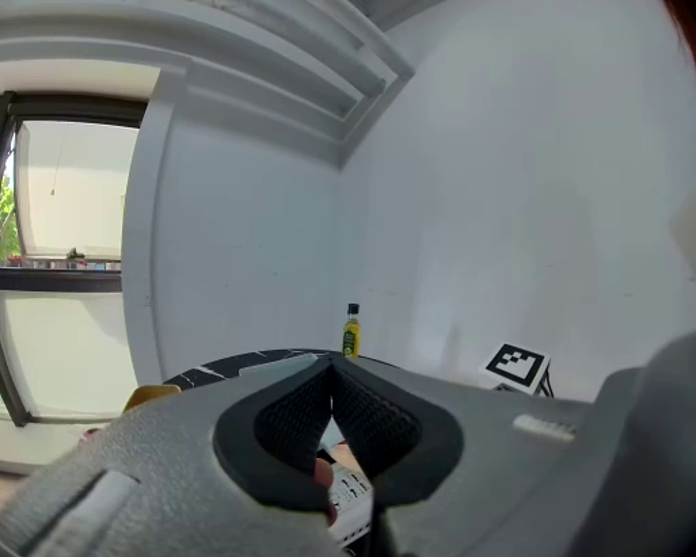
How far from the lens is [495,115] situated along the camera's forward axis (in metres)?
0.557

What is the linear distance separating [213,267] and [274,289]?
1.054 ft

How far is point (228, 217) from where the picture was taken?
797mm

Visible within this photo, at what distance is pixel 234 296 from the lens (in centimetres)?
87.2

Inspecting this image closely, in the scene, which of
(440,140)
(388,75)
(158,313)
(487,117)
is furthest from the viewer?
(388,75)

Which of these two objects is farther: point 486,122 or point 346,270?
point 346,270

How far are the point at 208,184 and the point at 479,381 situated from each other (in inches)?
53.97

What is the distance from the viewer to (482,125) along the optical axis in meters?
0.603

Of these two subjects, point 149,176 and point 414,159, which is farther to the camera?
point 414,159

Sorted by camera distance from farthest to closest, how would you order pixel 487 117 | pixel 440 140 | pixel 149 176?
pixel 440 140 → pixel 487 117 → pixel 149 176

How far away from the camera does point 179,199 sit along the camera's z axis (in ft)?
2.104

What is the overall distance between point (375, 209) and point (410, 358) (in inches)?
29.80

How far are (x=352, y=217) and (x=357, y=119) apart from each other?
0.637 metres

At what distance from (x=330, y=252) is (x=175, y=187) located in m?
0.870

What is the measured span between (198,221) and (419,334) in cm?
107.5

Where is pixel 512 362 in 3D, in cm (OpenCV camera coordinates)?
(17.9, 9.5, 18.7)

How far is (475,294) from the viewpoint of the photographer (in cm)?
71.3

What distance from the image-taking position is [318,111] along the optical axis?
3.255 ft

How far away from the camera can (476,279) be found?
70.5cm

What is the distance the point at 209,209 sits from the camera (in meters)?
0.733

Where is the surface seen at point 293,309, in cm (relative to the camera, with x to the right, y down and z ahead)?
(-29.9, 17.7, 111.0)

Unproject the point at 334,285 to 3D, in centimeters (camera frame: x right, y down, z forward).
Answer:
(-8.5, 4.3, 127.9)

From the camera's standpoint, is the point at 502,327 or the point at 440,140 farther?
the point at 440,140
